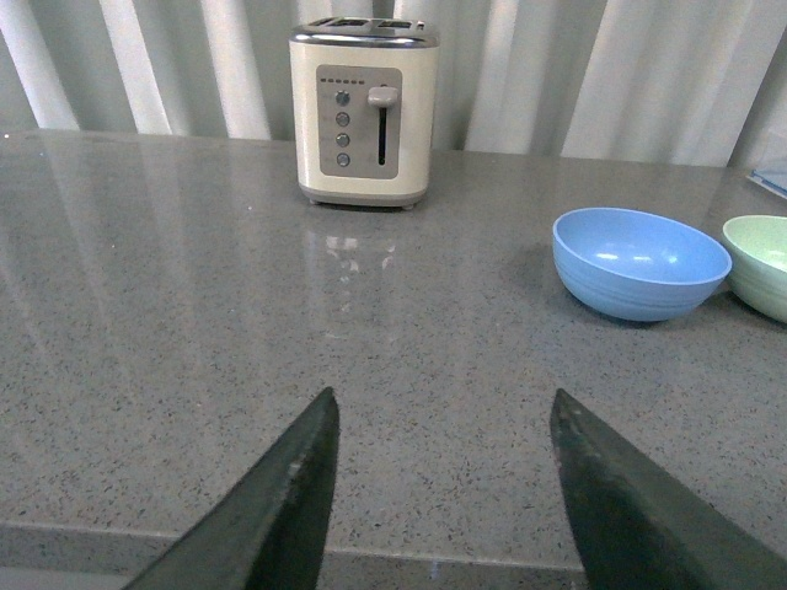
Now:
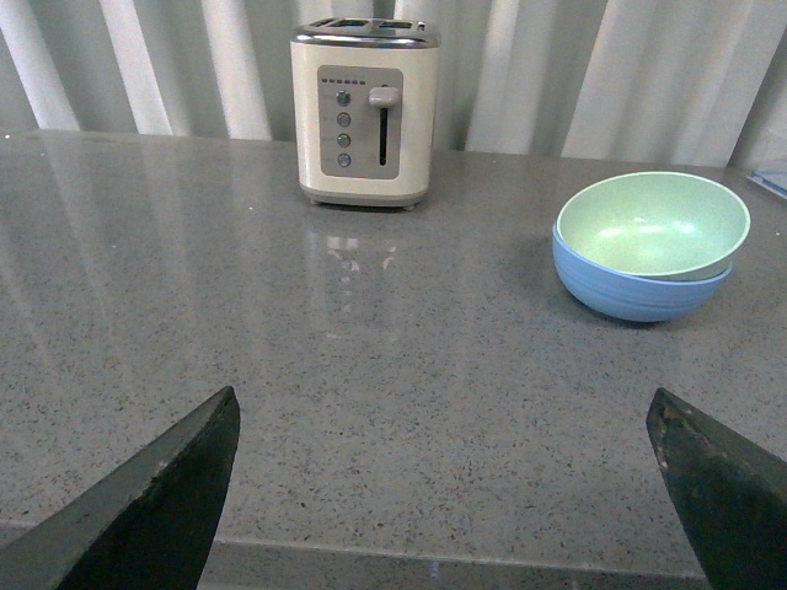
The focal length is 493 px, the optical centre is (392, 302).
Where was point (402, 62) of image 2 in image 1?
[402, 61]
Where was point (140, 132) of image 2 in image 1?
[140, 131]
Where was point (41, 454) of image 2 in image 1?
[38, 454]
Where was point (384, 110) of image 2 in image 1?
[383, 109]
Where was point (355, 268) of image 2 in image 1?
[354, 268]
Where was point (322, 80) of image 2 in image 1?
[321, 80]
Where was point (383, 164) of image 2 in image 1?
[382, 163]
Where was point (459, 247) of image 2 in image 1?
[458, 247]
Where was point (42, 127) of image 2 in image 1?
[41, 126]
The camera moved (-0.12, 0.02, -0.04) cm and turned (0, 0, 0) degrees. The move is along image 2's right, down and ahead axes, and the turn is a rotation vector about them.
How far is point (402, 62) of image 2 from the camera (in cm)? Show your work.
Match in image 1: (402, 61)
Lens distortion: small
Corrected for the turn = (402, 61) rotated by (0, 0, 0) degrees = (402, 61)
Parallax in y = 61 - 62 = -1 px, too small to triangulate
Depth by eye: about 47.0 cm
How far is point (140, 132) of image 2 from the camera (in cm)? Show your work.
Match in image 1: (140, 131)
Lens distortion: small
Corrected for the turn = (140, 131) rotated by (0, 0, 0) degrees = (140, 131)
Parallax in y = 131 - 132 = -1 px, too small to triangulate
Depth by eye: about 82.9 cm
